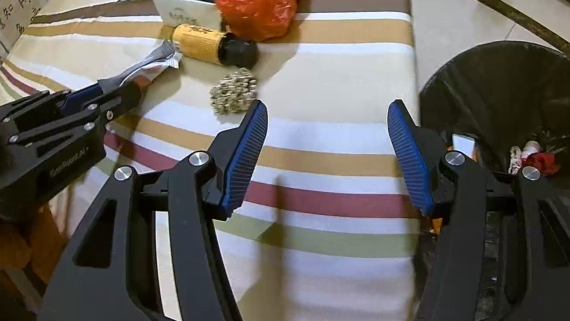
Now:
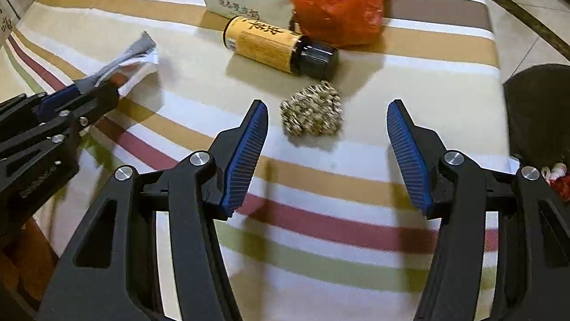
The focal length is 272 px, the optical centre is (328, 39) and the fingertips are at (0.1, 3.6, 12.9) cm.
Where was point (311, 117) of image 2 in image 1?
[230, 97]
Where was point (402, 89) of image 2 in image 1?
[316, 71]
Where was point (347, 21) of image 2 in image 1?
[258, 18]
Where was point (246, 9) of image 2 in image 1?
[188, 19]
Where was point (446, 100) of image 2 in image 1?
[353, 77]
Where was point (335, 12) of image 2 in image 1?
[246, 11]
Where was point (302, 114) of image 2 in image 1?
[224, 96]
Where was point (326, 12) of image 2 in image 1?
[241, 11]
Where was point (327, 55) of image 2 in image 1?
[244, 46]
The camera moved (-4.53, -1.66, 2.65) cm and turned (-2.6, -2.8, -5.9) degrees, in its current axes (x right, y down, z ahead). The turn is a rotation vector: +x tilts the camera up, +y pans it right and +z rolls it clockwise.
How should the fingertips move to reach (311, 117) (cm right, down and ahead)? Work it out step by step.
Match in image 1: (230, 97)
Lens distortion: too large to triangulate
Depth ≈ 13.0 cm
Right of the camera = (x − centre x) × depth ÷ focal length = (311 − 328) × 13.0 ÷ 272 = -0.8 cm
Down from the camera = (y − centre y) × depth ÷ focal length = (117 − 39) × 13.0 ÷ 272 = 3.7 cm
Offset = (right, down, depth) − fingertips = (-0.8, 3.7, 13.0) − (0.1, 3.6, 12.9) = (-0.9, 0.1, 0.1) cm
Between the fingers? yes
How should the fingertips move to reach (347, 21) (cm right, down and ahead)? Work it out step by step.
Match in image 1: (258, 18)
Lens distortion: small
Corrected for the turn = (258, 18) rotated by (2.6, 2.8, 5.9) degrees = (275, -1)
Parallax in x = 275 − 347 = -72 px
Pixels from centre = 275 − 328 = -53 px
Depth = (focal length × move right − pixels from centre × move ahead) ÷ parallax = (272 × (-4.53) − (-53) × 2.65) ÷ (-72) = (-1232.16 − (-140.45)) ÷ (-72) = -1091.71 ÷ (-72) = 15.2 cm
Right of the camera = (x − centre x) × depth ÷ focal length = (347 − 328) × 15.2 ÷ 272 = 1.1 cm
Down from the camera = (y − centre y) × depth ÷ focal length = (21 − 39) × 15.2 ÷ 272 = -1.0 cm
Offset = (right, down, depth) − fingertips = (1.1, -1.0, 15.2) − (0.1, 3.6, 12.9) = (1.0, -4.6, 2.3) cm
Between the fingers? no
